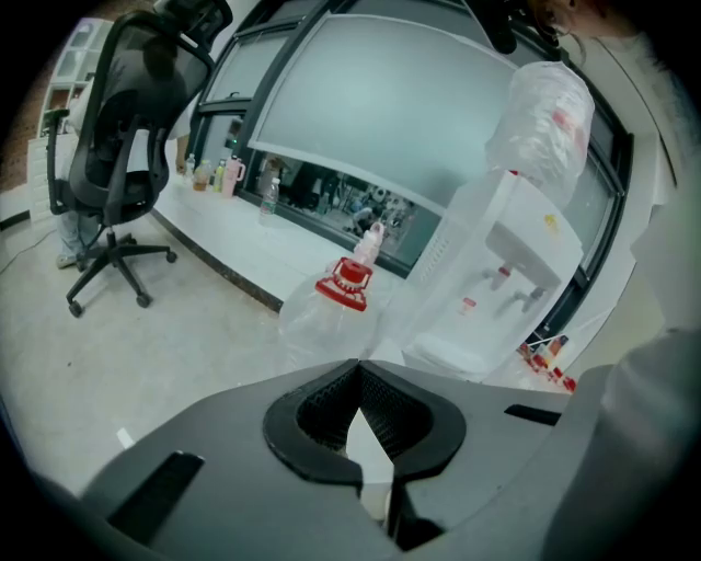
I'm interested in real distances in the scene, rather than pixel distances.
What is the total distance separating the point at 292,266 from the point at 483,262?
0.655 m

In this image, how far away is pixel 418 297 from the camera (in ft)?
1.231

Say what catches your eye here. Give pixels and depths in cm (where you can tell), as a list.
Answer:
- dispenser (500,263)
- red cap (352,272): 36.3 cm

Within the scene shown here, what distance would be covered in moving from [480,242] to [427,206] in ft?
2.043

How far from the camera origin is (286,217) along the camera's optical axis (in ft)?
3.036

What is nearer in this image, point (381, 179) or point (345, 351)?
point (345, 351)

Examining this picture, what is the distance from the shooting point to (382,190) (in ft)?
2.760

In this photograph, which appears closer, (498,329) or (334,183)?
(498,329)

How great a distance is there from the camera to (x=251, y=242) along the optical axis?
698 millimetres

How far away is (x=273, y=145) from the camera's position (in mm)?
828

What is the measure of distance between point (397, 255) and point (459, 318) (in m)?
0.674

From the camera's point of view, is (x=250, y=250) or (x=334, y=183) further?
(x=334, y=183)

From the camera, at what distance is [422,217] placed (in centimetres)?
83.6

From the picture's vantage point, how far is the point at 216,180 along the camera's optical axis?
82.8 cm

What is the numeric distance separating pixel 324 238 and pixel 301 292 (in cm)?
59.6

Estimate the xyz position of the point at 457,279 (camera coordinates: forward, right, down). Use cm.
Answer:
(28.5, 19.6, 0.2)

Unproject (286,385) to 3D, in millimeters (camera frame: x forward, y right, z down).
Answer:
(67, -31, 50)

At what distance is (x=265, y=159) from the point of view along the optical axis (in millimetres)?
949
